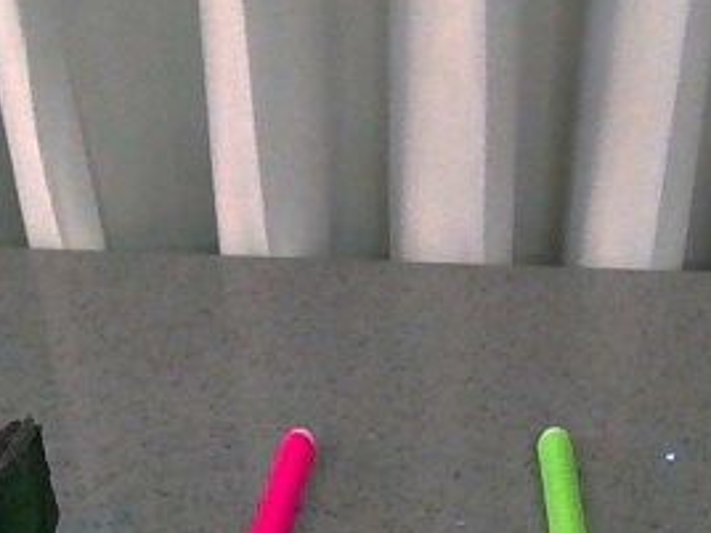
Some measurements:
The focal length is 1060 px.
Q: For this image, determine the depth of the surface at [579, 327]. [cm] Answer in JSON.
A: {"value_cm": 59.5}
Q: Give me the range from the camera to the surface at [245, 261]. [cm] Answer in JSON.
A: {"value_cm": 66.4}
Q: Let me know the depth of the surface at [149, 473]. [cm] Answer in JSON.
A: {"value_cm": 50.0}
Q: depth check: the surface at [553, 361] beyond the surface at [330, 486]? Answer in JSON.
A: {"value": true}
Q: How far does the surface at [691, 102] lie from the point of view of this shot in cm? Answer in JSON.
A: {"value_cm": 58.6}
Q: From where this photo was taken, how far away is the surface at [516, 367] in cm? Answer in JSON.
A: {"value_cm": 56.2}
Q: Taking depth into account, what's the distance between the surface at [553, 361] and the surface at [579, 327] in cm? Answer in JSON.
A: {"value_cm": 3.9}
